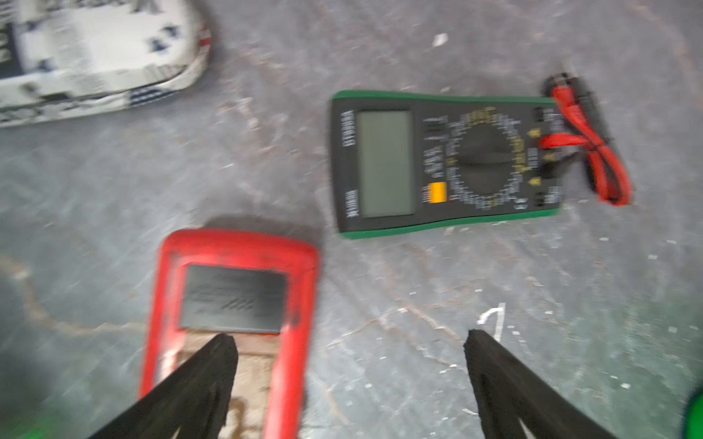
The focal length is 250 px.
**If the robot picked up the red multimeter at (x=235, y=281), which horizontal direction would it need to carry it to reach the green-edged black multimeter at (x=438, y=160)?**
Right

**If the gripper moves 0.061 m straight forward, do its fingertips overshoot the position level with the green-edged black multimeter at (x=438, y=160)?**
Nope

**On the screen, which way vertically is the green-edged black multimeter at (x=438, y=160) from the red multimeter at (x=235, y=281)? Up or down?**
Up

